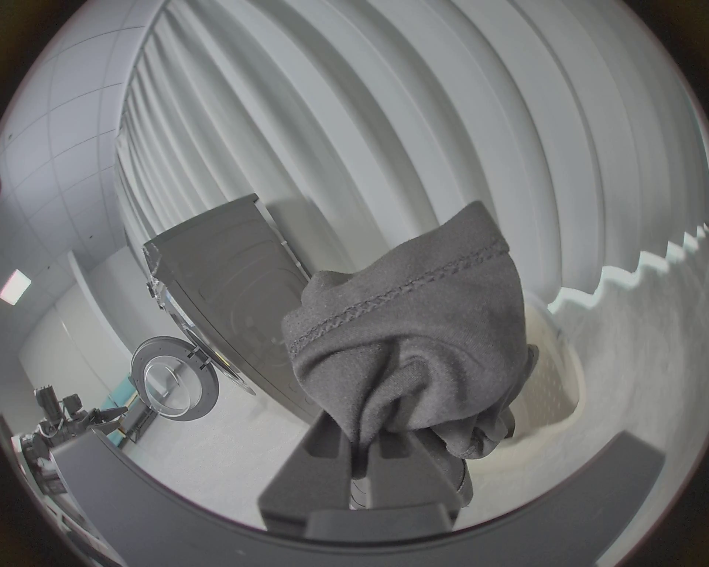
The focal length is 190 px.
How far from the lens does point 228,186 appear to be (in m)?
0.726

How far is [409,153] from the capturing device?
49.6 cm

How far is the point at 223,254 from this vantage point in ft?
1.546

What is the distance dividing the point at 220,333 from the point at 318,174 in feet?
1.849

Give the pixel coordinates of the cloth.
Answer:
[406, 333]

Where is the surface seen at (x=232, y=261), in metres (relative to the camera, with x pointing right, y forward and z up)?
(-0.348, 0.490, 0.060)

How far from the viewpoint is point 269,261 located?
58.9cm

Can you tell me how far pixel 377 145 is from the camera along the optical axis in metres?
0.465

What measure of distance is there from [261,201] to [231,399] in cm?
137.6

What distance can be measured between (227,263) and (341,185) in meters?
0.440

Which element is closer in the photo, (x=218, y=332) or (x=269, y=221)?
(x=218, y=332)

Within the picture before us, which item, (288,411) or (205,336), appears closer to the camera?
(205,336)

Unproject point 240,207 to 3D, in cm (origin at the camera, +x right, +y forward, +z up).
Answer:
(-36.7, 53.9, 24.2)

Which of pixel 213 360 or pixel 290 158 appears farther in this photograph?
pixel 213 360

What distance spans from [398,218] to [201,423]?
1889 millimetres

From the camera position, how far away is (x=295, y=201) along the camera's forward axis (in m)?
0.709

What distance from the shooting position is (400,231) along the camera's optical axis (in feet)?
1.972

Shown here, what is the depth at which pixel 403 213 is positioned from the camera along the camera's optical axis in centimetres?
54.2
